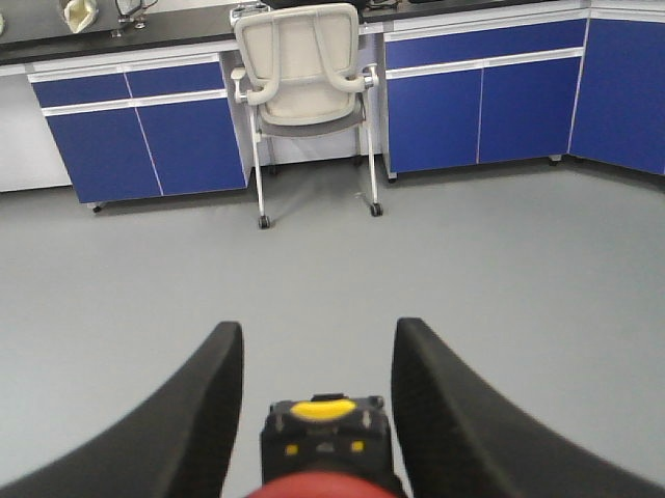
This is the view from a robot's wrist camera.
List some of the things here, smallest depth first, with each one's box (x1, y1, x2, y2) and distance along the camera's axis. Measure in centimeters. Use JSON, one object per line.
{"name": "beige office chair", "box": [232, 3, 382, 228], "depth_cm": 190.0}
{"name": "blue cabinet", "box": [570, 20, 665, 174], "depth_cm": 204.7}
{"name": "blue cabinet", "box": [479, 58, 580, 163], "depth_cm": 217.4}
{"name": "blue cabinet", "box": [388, 70, 481, 172], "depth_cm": 219.4}
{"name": "blue cabinet", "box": [48, 109, 160, 202], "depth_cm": 227.6}
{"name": "blue cabinet", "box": [138, 99, 245, 195], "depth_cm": 237.1}

